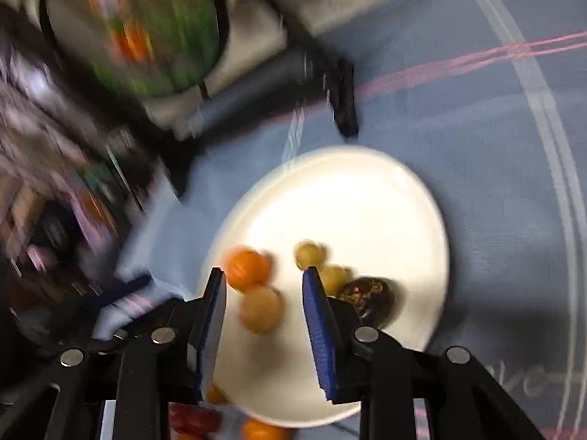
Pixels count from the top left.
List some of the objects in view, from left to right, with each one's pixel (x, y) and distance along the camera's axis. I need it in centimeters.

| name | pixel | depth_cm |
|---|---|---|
| red fruit | [178, 413] | 26.5 |
| red fruit | [199, 421] | 25.2 |
| orange fruit | [214, 395] | 25.6 |
| orange fruit | [244, 268] | 29.7 |
| yellow fruit | [261, 310] | 26.7 |
| yellow fruit | [307, 253] | 26.9 |
| yellow fruit | [333, 278] | 23.8 |
| white plate | [373, 216] | 25.9 |
| dark brown fruit | [373, 299] | 20.1 |

